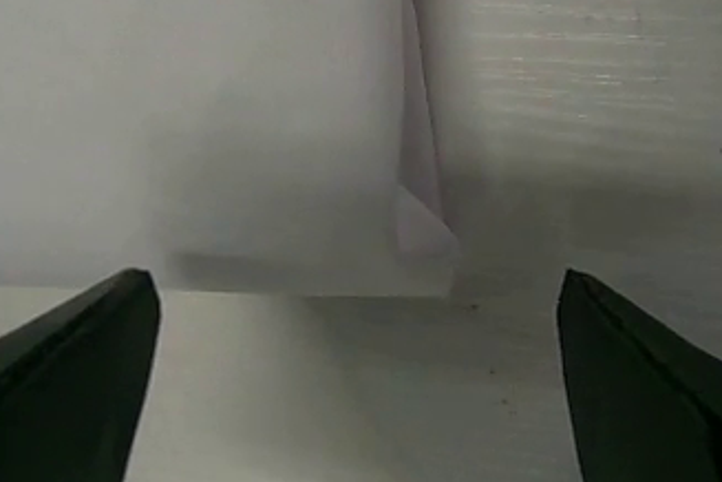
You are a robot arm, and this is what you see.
remaining TCP advance to the white cloth at (51,9) (centimetres): 6
lateral move to align with the white cloth at (51,9) (centimetres): left 6
